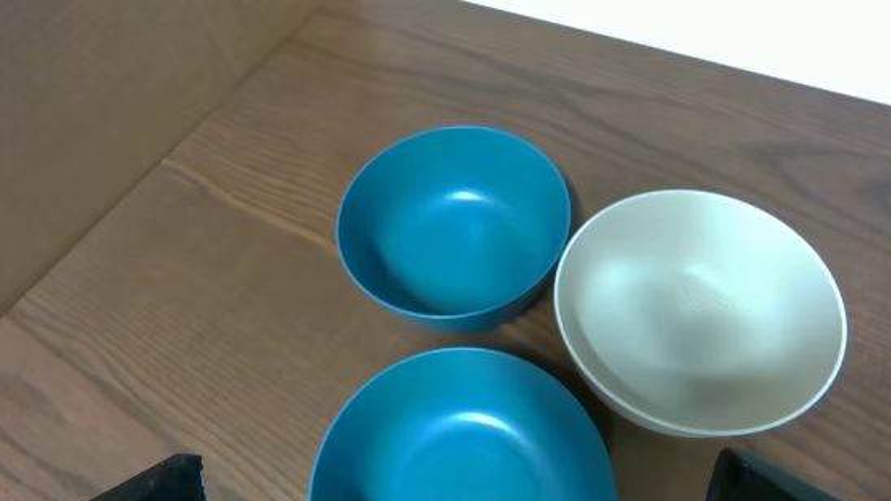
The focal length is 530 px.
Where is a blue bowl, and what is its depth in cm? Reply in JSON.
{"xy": [462, 488], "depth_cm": 34.1}
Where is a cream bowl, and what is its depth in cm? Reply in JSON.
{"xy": [699, 309], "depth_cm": 38.6}
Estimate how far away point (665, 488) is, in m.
0.332
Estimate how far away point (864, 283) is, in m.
0.382
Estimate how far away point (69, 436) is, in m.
0.399
